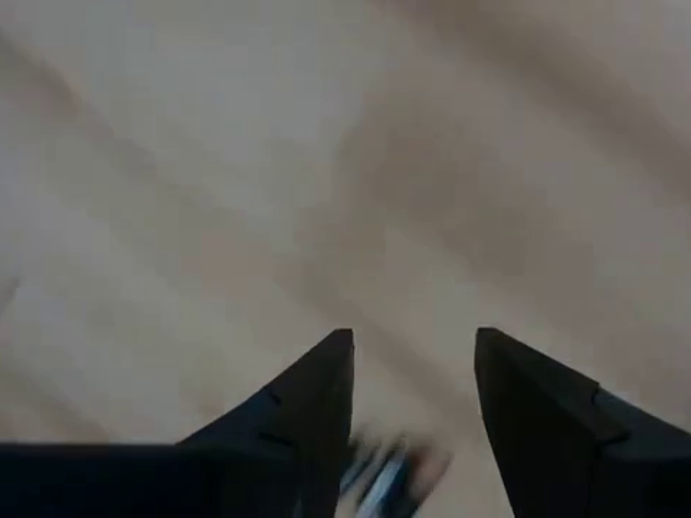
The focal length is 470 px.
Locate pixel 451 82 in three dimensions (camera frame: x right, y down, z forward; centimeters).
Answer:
(4.3, -7.1, 18.8)

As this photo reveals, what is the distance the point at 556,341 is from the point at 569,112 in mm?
96

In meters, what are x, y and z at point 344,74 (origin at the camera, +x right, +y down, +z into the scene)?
(0.000, -0.077, 0.195)

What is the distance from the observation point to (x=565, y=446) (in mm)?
64

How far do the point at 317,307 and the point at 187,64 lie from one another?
12.0 centimetres

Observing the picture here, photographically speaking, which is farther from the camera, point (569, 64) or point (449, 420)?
point (449, 420)

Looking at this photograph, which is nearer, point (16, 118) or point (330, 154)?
point (330, 154)

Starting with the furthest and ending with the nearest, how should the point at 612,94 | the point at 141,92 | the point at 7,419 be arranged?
the point at 7,419
the point at 141,92
the point at 612,94

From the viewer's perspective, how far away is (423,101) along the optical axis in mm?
191

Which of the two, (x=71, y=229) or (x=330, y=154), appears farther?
(x=71, y=229)

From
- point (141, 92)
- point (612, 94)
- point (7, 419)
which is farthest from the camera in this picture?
point (7, 419)

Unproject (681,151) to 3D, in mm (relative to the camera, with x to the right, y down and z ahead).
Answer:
(133, -43, 178)

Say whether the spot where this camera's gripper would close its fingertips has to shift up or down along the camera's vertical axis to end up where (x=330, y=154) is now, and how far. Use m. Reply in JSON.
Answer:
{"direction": "up", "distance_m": 0.064}

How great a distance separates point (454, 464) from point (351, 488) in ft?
0.166

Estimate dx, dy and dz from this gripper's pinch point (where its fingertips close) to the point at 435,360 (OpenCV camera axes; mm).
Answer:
(25, 26, 101)

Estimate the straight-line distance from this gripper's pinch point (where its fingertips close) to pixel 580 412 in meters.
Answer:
0.048

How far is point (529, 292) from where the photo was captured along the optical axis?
0.648ft

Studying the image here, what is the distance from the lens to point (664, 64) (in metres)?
0.174

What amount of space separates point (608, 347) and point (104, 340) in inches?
9.24

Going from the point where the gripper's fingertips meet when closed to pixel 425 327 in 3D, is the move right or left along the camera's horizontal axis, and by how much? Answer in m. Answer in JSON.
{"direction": "right", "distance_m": 0.020}

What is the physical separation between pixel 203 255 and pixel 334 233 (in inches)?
2.45

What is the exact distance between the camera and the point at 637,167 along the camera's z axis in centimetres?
18.2

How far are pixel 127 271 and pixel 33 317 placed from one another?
58 millimetres

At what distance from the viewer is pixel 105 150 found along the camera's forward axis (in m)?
0.217

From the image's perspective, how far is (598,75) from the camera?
179 millimetres

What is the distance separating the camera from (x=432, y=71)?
0.189 metres

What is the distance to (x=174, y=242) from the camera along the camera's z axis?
219mm
